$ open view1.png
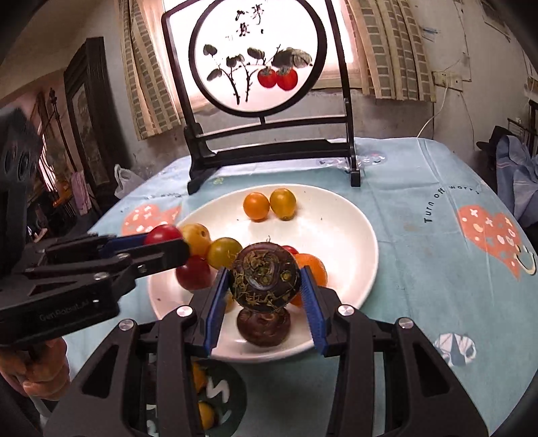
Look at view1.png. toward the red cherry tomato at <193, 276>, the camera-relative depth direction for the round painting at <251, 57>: closer
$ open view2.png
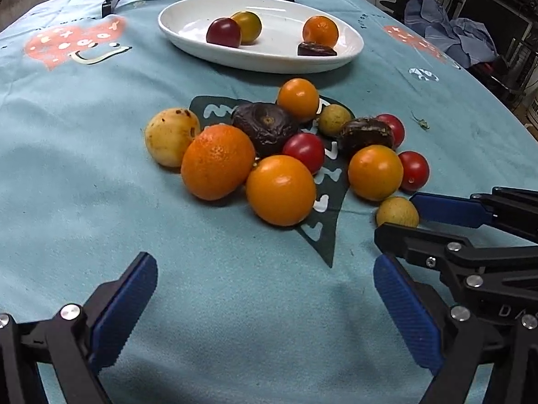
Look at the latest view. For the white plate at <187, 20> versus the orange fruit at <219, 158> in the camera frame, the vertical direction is up.
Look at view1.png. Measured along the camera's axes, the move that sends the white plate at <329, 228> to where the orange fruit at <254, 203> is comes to 9.4 centimeters left, 3.2 centimeters up and 3.2 centimeters forward.
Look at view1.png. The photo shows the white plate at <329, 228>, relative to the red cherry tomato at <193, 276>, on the right.
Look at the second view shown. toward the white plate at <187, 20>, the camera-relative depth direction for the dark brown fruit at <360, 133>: farther
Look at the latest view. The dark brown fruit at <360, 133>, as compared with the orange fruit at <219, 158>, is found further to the right in the image.
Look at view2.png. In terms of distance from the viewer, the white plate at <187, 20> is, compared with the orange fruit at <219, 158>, farther.
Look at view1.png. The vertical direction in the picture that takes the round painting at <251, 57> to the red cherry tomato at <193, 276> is down.
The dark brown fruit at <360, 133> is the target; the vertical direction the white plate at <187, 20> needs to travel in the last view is down.
